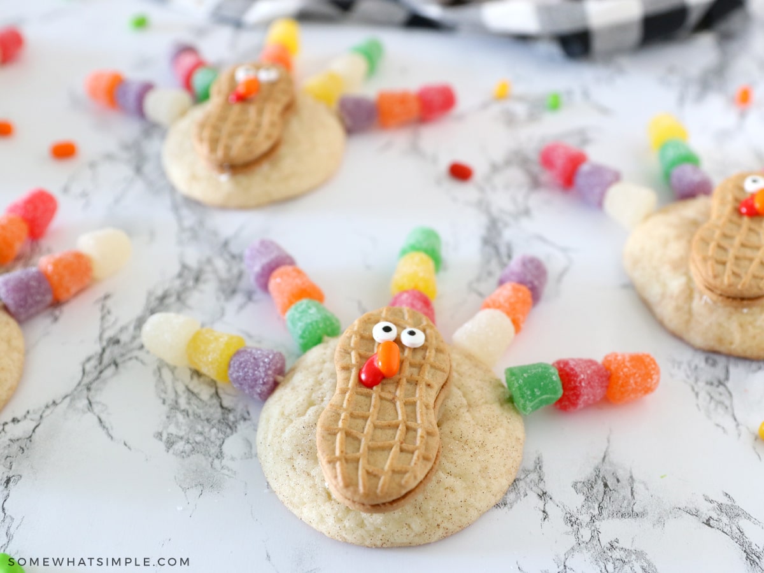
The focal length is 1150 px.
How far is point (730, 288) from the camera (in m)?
0.358
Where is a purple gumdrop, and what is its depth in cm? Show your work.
Location: (256, 370)
Edges: (228, 374), (286, 368)
Size in the image = √((286 − 228)² + (374 − 368)²) = 58 px
True size ≈ 1.7 cm
Depth = focal length × true size ÷ size in the image = 1150 × 1.7 ÷ 58 = 33.7 cm
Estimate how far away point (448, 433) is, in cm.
33.3
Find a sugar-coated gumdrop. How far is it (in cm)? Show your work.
Location: (533, 386)
Edges: (507, 386), (561, 386)
Size in the image = 561 − 507 = 54 px
True size ≈ 1.6 cm
Depth = focal length × true size ÷ size in the image = 1150 × 1.6 ÷ 54 = 34.1 cm
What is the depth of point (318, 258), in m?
0.401
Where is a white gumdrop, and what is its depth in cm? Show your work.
Location: (485, 335)
Edges: (456, 347), (512, 325)
Size in the image = √((512 − 456)² + (347 − 325)²) = 60 px
True size ≈ 1.9 cm
Depth = focal length × true size ÷ size in the image = 1150 × 1.9 ÷ 60 = 36.4 cm
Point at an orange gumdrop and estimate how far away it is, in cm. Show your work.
Location: (630, 375)
Edges: (608, 382), (659, 367)
Size in the image = √((659 − 608)² + (382 − 367)²) = 53 px
True size ≈ 1.6 cm
Depth = focal length × true size ÷ size in the image = 1150 × 1.6 ÷ 53 = 34.7 cm
